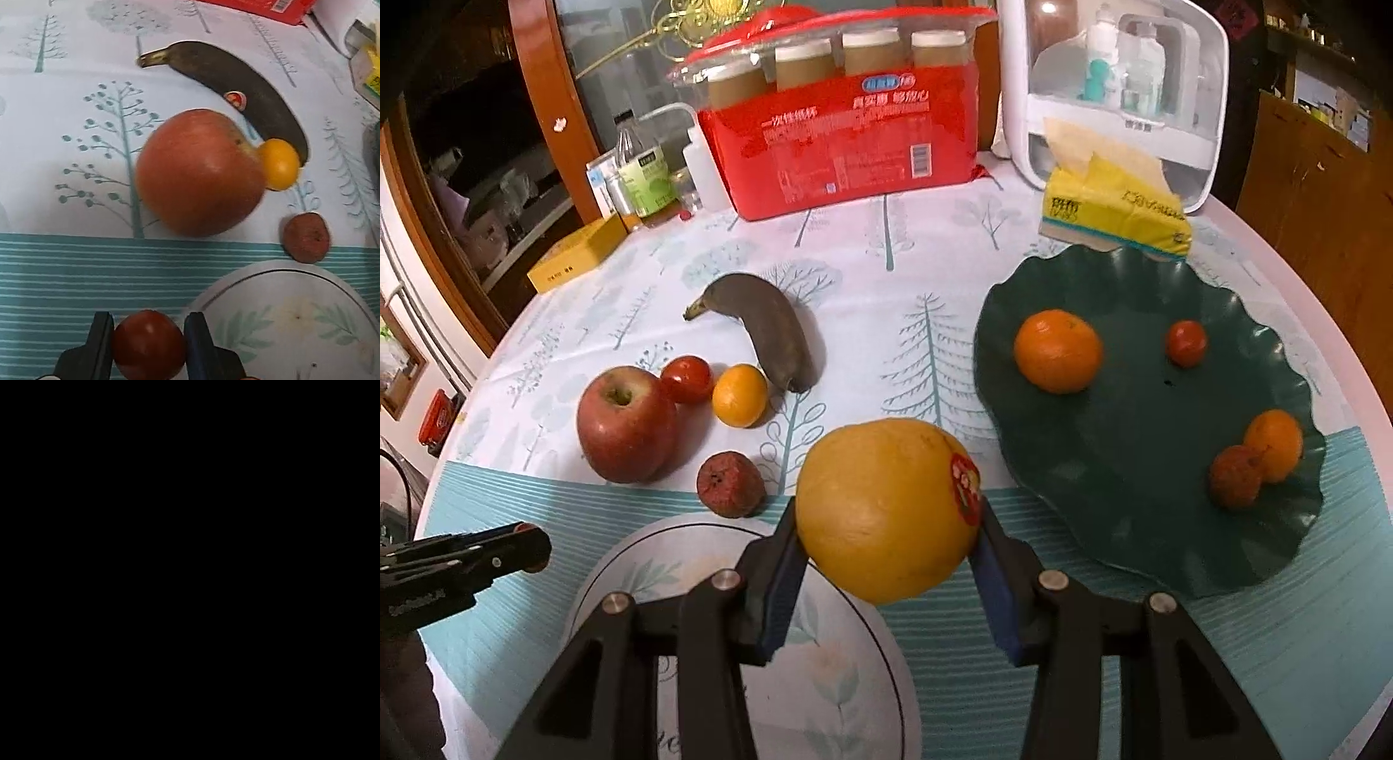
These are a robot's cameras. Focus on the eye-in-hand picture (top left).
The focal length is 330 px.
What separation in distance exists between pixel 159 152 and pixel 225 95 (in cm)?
12.9

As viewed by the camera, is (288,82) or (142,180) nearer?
(142,180)

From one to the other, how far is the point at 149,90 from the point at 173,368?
0.199m

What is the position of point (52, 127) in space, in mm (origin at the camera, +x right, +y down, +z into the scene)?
(-84, -41, 194)

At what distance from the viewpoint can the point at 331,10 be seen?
454mm

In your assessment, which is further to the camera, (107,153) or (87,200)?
(107,153)

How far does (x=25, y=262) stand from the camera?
0.145 meters

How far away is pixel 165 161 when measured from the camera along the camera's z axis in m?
0.153

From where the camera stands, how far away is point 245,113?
0.257 metres

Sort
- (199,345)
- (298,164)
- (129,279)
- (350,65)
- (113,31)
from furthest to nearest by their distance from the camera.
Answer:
(350,65)
(113,31)
(298,164)
(129,279)
(199,345)

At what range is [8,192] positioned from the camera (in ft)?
0.527

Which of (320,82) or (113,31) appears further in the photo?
(320,82)

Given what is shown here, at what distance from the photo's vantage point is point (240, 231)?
0.202 metres

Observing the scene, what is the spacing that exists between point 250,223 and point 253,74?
0.406ft

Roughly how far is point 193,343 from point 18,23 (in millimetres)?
293

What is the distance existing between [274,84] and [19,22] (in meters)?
0.248

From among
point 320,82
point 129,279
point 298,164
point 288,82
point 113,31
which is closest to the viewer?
point 129,279

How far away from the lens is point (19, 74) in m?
0.210

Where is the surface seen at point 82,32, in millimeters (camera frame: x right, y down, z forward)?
(-89, -142, 261)

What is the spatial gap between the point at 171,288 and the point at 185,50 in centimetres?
18.6

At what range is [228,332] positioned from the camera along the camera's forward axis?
0.165m

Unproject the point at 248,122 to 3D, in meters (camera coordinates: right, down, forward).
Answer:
(0.048, -0.056, 0.265)

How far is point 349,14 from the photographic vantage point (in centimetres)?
41.6
